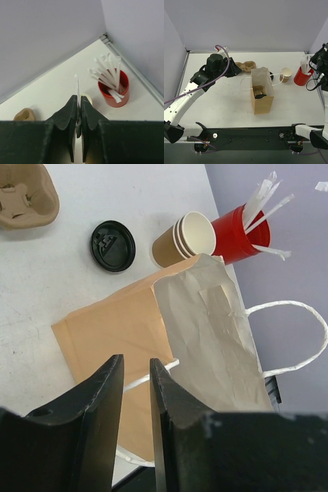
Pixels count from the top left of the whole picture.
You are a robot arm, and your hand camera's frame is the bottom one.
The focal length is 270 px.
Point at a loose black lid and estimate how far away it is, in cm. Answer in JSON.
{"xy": [113, 245], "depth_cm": 50.3}
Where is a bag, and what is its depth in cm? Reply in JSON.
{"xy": [132, 341], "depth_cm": 25.7}
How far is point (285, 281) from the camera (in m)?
0.707
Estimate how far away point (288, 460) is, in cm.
3.0
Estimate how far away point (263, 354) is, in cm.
81.0
